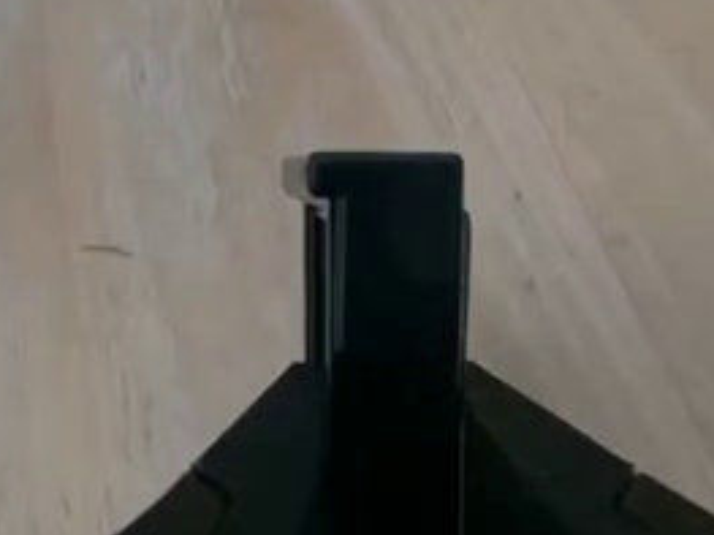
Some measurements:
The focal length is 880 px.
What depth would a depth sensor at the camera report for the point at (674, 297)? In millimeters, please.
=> Roughly 128 mm.
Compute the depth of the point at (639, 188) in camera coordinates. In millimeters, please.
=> 136 mm from the camera.
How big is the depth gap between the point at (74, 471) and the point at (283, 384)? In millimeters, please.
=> Looks like 56 mm.
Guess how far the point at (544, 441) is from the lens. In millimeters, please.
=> Roughly 83 mm.
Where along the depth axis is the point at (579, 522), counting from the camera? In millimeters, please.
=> Roughly 67 mm from the viewpoint.
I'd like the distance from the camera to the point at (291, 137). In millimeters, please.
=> Roughly 165 mm from the viewpoint.
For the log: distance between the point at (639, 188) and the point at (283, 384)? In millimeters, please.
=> Around 68 mm.
